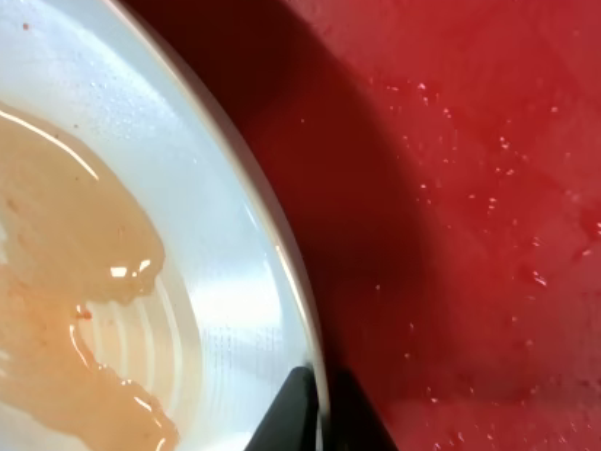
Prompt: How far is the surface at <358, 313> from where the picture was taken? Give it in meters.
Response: It's 0.092 meters away.

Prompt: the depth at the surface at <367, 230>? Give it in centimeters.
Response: Looks like 8.5 centimeters.

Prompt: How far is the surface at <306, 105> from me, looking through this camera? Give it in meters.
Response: The surface at <306, 105> sits about 0.079 meters away.

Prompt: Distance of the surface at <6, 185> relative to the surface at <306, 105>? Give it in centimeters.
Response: Straight line: 7.2 centimeters.

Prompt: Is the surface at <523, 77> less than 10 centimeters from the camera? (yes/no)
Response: Yes.

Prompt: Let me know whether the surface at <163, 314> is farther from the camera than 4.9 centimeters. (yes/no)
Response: Yes.

